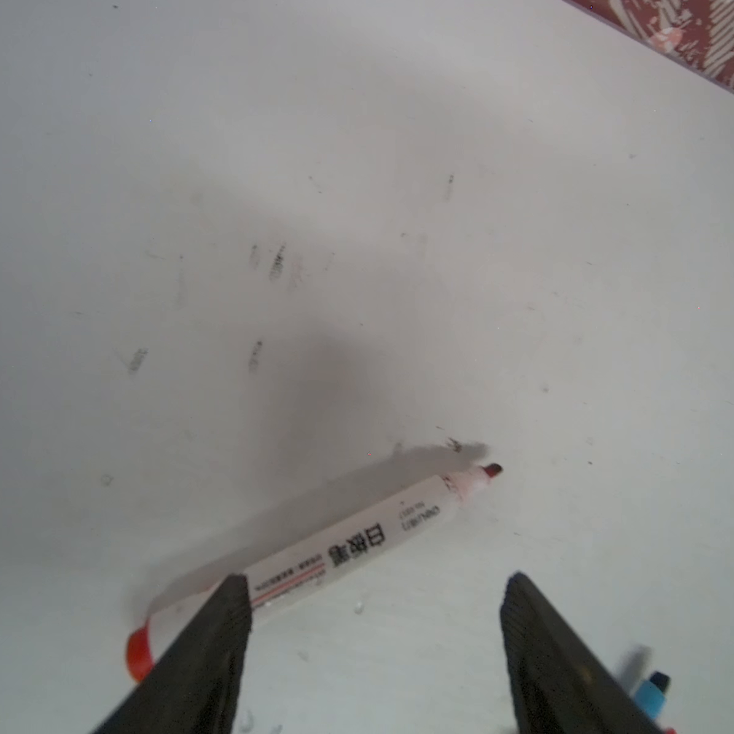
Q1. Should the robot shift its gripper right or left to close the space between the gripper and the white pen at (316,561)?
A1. left

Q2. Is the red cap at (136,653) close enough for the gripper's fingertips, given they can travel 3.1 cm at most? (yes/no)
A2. no

